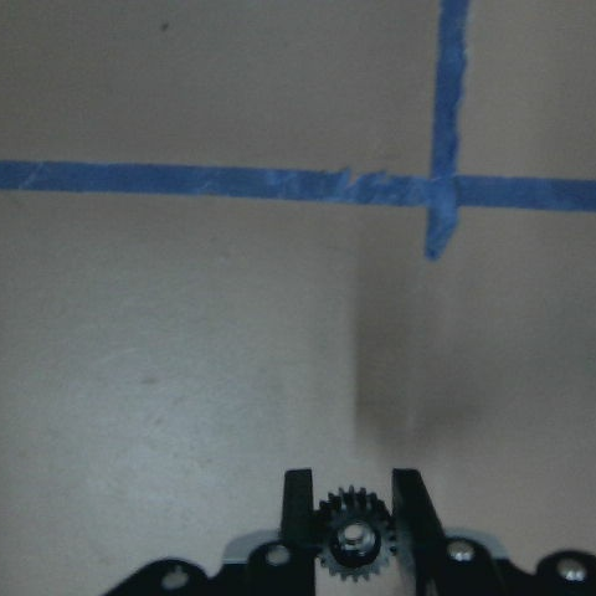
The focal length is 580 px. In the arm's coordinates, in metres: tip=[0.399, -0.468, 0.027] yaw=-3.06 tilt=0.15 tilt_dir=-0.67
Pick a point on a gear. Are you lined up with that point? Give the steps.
Gear: at (354, 518)
Where the gripper would land: (351, 505)
Gap right in the image ≈ 0.001 m
Gap up in the image ≈ 0.001 m
Image right, in the arm's axes = (cos(yaw), sin(yaw)) = (cos(-3.06), sin(-3.06)) = (-0.997, -0.082)
Image up, in the arm's axes = (-sin(yaw), cos(yaw)) = (0.082, -0.997)
Move = gap right × image right + gap up × image up = 0.001 × (-0.997, -0.082) + 0.001 × (0.082, -0.997) = (-0.001, -0.001) m
Goal = tip + move = (0.399, -0.468) + (-0.001, -0.001) = (0.398, -0.469) m
Distance to move = √((-0.001)² + (-0.001)²) = 0.001 m
Lined up (within 0.02 m)? 0.001 < 0.02, so yes
